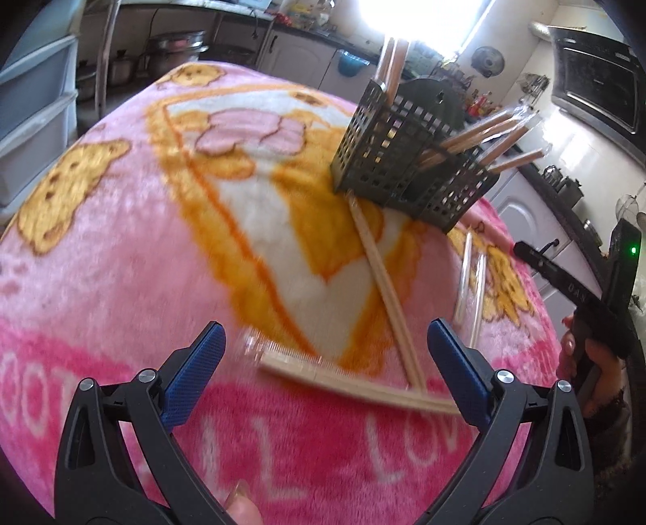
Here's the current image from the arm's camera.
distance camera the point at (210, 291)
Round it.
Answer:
0.14 metres
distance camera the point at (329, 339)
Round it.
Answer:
0.15 metres
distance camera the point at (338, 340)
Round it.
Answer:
0.15 metres
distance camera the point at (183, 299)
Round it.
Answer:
0.13 metres
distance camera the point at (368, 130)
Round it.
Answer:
0.20 metres
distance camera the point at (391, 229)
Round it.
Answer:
0.26 metres
